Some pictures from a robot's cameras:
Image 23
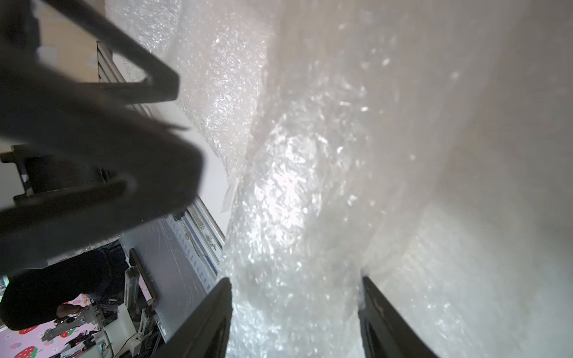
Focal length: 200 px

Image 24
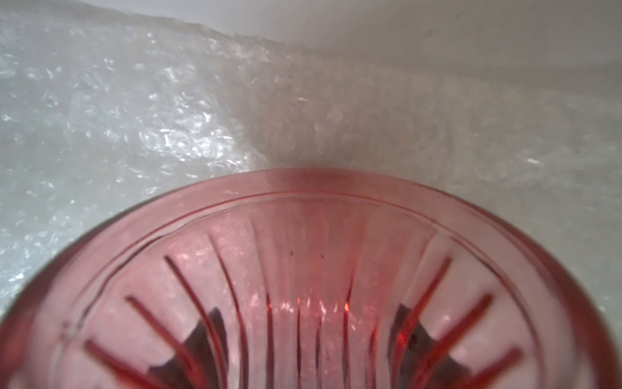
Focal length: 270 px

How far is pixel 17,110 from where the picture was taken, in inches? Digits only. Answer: 4.0
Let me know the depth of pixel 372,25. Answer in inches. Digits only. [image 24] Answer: 3.5
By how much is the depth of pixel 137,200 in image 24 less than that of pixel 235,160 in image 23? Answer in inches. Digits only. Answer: 3.9
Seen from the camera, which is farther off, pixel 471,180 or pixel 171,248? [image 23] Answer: pixel 171,248
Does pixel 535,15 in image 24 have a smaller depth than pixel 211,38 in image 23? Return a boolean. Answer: True
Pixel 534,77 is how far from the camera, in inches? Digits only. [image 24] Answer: 3.7
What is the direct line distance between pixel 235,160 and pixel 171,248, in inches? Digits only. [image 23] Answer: 10.5
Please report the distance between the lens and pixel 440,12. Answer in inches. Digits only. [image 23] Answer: 3.9
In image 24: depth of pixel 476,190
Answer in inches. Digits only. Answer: 4.2
